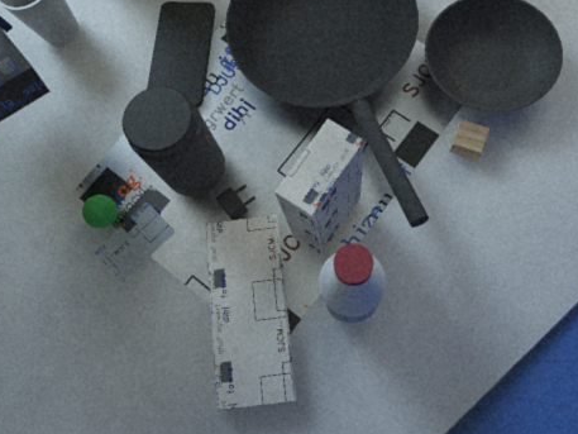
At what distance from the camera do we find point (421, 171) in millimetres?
665

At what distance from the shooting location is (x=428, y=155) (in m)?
0.669

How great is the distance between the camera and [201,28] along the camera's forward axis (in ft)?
2.414

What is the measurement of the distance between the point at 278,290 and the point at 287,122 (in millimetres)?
216

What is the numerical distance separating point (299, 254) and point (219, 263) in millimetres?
93

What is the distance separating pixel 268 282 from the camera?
2.048 feet

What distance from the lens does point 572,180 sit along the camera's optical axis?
64.4 cm

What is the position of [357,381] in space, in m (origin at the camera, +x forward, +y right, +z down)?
(0.611, 0.075, 0.180)

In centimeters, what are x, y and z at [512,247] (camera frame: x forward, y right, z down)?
(63.1, 25.8, 3.5)

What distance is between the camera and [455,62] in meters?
0.691

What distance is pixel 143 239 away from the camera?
26.61 inches

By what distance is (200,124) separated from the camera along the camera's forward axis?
1.867 feet

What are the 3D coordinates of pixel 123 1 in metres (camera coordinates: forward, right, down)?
(0.770, -0.230, -0.299)

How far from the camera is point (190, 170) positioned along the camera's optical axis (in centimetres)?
60.1
